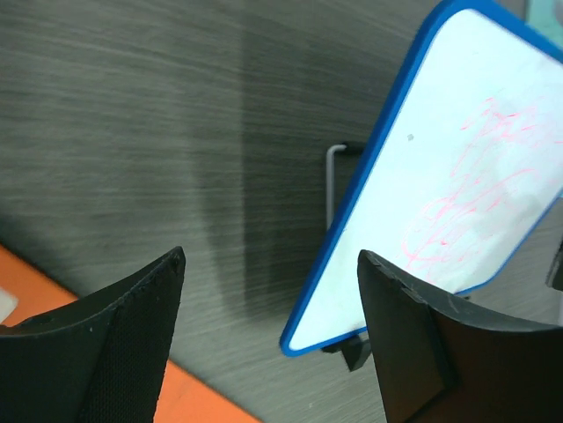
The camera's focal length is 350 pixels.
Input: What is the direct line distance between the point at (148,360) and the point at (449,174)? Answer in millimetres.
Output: 176
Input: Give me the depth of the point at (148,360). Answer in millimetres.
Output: 104
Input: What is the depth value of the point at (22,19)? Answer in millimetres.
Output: 153
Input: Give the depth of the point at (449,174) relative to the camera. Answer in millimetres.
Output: 194
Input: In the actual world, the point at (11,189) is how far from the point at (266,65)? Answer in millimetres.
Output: 160
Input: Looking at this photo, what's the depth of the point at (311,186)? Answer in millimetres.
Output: 260
